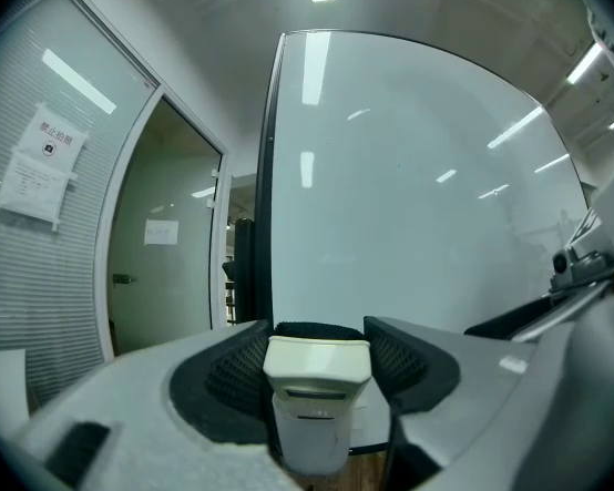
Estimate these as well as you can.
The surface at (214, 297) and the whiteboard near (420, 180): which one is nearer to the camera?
the whiteboard near (420, 180)
